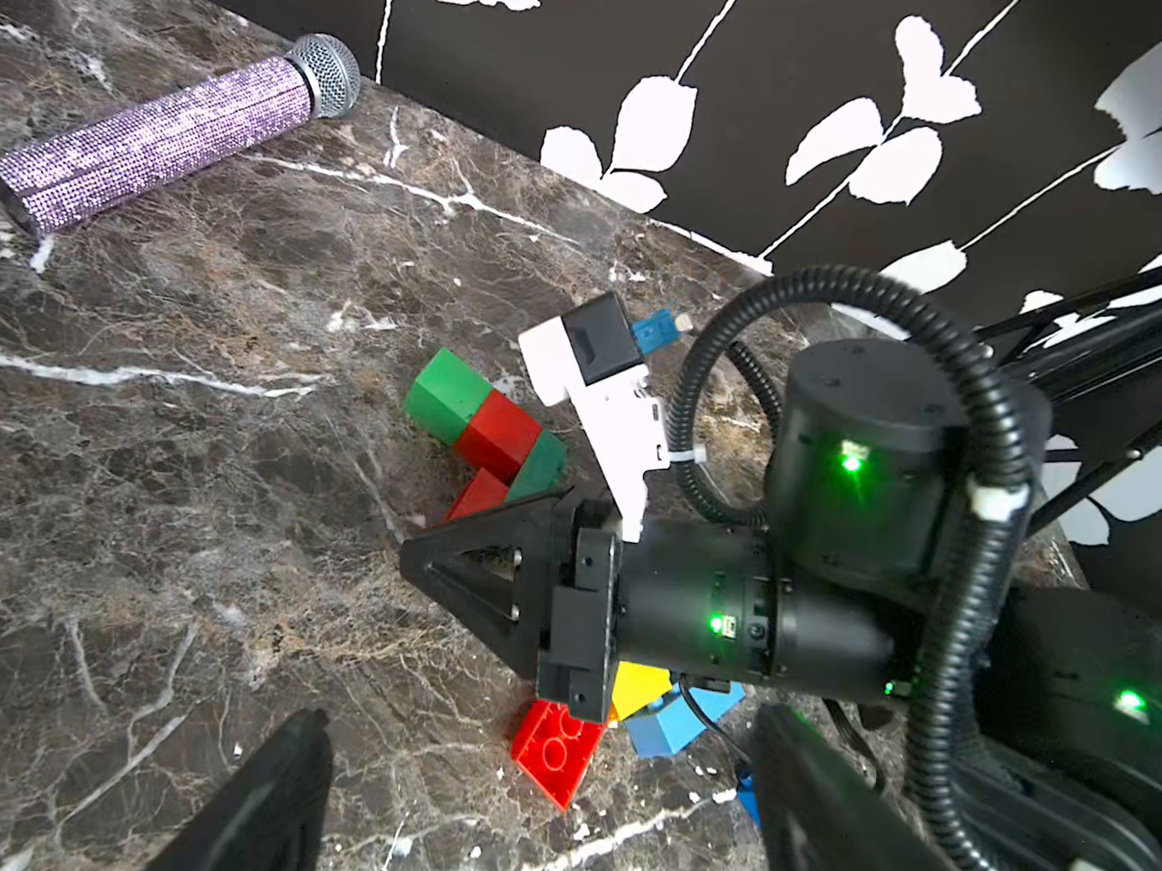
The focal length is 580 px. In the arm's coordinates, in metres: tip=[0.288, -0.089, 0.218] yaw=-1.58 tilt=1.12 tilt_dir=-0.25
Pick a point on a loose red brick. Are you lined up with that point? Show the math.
Loose red brick: at (557, 752)
Spot straight below the gripper: (318, 788)
Error right in the image ≈ 0.106 m
Error up in the image ≈ 0.015 m
Image right, in the arm's axes = (cos(yaw), sin(yaw)) = (cos(-1.58), sin(-1.58)) = (-0.009, -1.000)
Image up, in the arm's axes = (-sin(yaw), cos(yaw)) = (1.000, -0.009)
Move = error right * image right + error up * image up = 0.106 * (-0.009, -1.000) + 0.015 * (1.000, -0.009) = (0.014, -0.106) m
New position = tip + move = (0.288, -0.089) + (0.014, -0.106) = (0.302, -0.195) m
Distance to move = sqrt(0.014^2 + (-0.106)^2) = 0.107 m
Lined up (within 0.02 m)? 0.107 >= 0.02, so no
